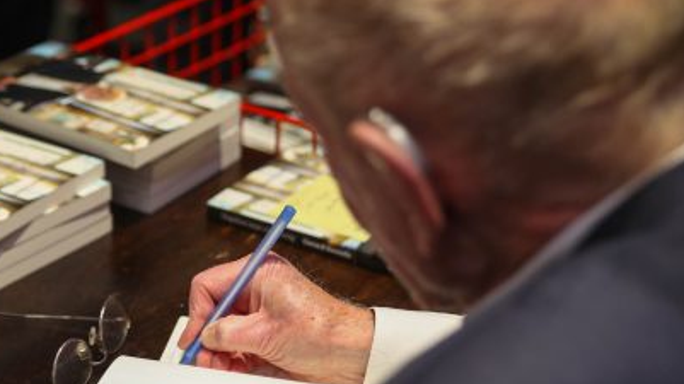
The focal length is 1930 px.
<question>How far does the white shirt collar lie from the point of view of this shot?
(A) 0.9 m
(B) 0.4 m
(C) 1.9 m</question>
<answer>(A)</answer>
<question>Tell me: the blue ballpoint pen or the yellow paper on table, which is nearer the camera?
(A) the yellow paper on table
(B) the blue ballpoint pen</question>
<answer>(B)</answer>
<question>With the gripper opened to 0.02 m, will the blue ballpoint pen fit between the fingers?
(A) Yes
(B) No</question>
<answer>(A)</answer>
